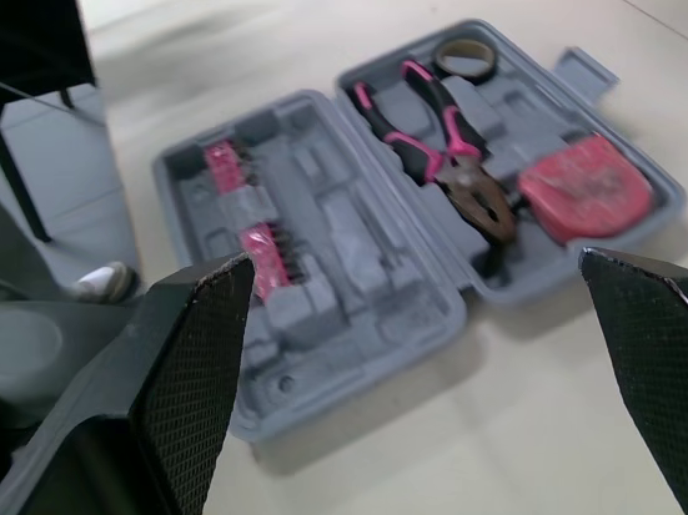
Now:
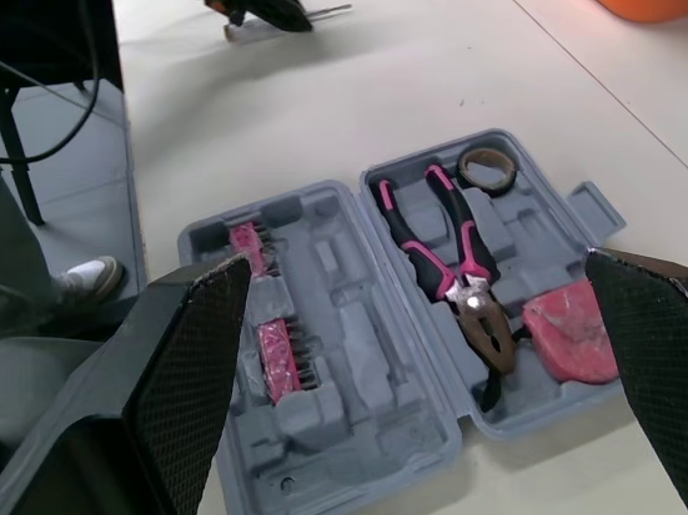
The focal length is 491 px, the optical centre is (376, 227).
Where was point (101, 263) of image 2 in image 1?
[110, 269]
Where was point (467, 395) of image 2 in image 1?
[467, 265]
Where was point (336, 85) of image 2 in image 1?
[303, 12]
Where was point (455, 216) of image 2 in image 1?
[436, 104]
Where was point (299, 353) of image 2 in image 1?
[286, 254]
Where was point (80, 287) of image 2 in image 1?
[92, 294]
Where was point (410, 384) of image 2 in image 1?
[405, 267]
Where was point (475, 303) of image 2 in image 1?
[466, 179]
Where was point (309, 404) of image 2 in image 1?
[299, 297]
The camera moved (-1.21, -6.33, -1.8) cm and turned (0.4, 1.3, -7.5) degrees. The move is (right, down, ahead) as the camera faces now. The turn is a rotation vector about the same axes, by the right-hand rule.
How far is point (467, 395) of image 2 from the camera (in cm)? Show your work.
In image 1: (467, 265)
Lens distortion: small
Corrected for the turn = (467, 265) rotated by (-0.4, -1.3, 7.5) degrees = (450, 279)
Parallax in y = 279 - 395 = -116 px
Pixels from centre = 279 - 227 = 52 px
Depth = (focal length * move down - pixels from centre * move ahead) / parallax = (491 * (-6.33) - 52 * (-1.8)) / (-116) = (-3108.03 - (-93.6)) / (-116) = -3014.43 / (-116) = 26.0 cm
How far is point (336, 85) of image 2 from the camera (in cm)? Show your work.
In image 1: (303, 12)
Lens distortion: small
Corrected for the turn = (303, 12) rotated by (-0.4, -1.3, 7.5) degrees = (320, 7)
Parallax in y = 7 - 85 = -78 px
Pixels from centre = 7 - 227 = -220 px
Depth = (focal length * move down - pixels from centre * move ahead) / parallax = (491 * (-6.33) - (-220) * (-1.8)) / (-78) = (-3108.03 - 396) / (-78) = -3504.03 / (-78) = 44.9 cm
